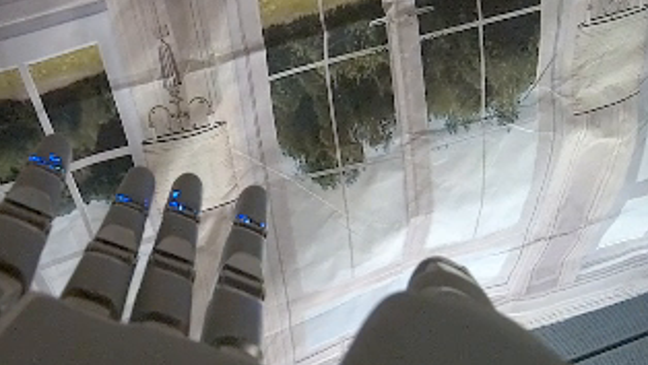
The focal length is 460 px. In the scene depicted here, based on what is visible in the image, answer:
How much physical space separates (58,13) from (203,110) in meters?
0.188

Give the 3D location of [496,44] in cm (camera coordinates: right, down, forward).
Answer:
(20.1, -15.6, 65.0)

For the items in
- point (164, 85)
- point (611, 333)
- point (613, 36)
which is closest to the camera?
point (164, 85)

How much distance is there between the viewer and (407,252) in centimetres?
71.5

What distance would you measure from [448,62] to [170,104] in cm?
35.2

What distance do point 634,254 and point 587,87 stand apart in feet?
1.258

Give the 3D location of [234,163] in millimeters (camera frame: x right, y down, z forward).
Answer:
(-121, -23, 597)

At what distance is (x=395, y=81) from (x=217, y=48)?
0.752 ft

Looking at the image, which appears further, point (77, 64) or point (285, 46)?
point (285, 46)

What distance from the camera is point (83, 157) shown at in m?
0.530

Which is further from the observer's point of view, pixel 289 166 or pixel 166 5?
pixel 289 166

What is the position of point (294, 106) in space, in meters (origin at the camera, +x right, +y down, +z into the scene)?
(-0.043, -0.089, 0.599)

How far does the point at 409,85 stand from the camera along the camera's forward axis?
632 mm

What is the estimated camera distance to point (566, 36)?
685 mm

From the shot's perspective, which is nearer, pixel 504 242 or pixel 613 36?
pixel 613 36

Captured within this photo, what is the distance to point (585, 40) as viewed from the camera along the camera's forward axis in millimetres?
699

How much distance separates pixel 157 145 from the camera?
55.2cm

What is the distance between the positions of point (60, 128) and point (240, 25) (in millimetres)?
242

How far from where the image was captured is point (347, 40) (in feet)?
1.957

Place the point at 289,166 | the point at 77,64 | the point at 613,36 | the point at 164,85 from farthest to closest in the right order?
the point at 613,36 → the point at 289,166 → the point at 164,85 → the point at 77,64

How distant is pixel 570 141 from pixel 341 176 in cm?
32.8

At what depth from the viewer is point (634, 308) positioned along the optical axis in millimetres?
2130

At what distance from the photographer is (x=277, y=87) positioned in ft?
1.915
